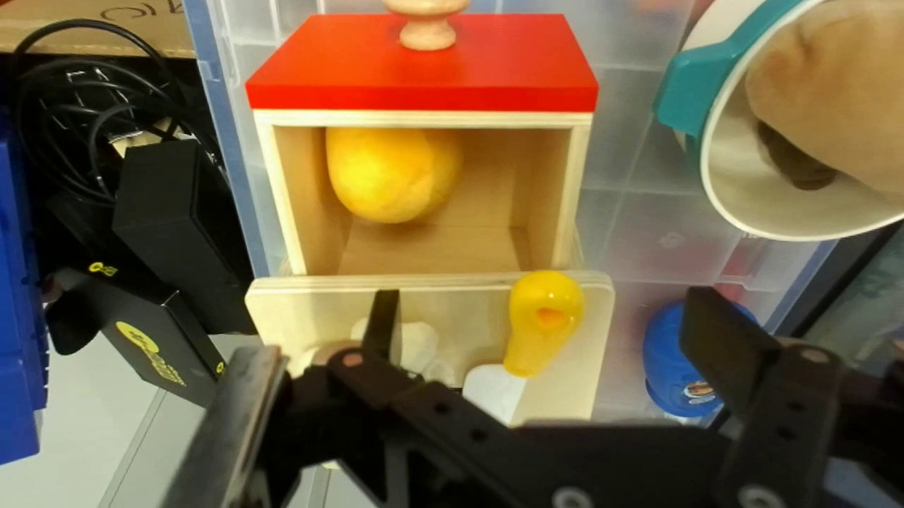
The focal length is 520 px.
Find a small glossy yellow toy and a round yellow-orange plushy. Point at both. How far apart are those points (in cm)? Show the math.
Small glossy yellow toy: pixel (543, 318), depth ~ 18.8 cm
Round yellow-orange plushy: pixel (392, 173), depth ~ 21.4 cm
Gap in the image plane ~ 8.1 cm
Depth gap = 21.4 - 18.8 = 2.6 cm
Total distance = sqrt(gap in the image plane**2 + depth gap**2) = sqrt(8.1**2 + 2.6**2) = 8.5 cm
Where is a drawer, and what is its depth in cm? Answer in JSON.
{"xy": [495, 64], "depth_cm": 18.2}
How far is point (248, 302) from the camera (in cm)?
21.5
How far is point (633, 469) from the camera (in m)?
0.081
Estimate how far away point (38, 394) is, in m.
0.446
